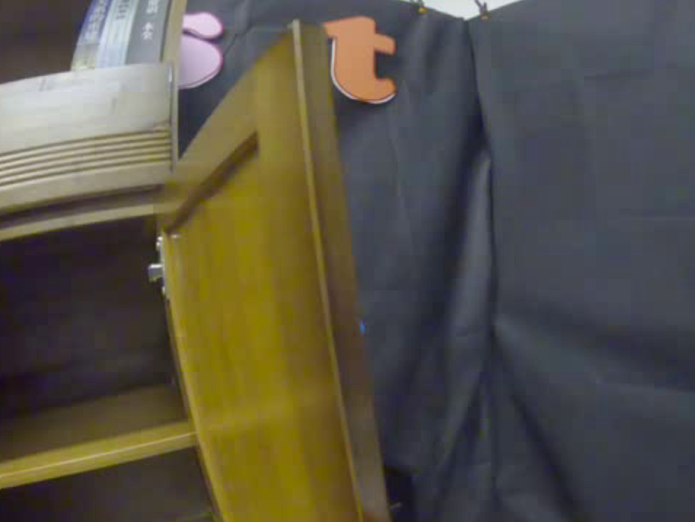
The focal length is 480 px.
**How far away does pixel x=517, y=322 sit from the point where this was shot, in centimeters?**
96 cm, roughly.

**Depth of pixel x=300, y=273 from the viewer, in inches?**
It's roughly 5 in from the lens.

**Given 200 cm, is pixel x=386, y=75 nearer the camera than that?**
yep

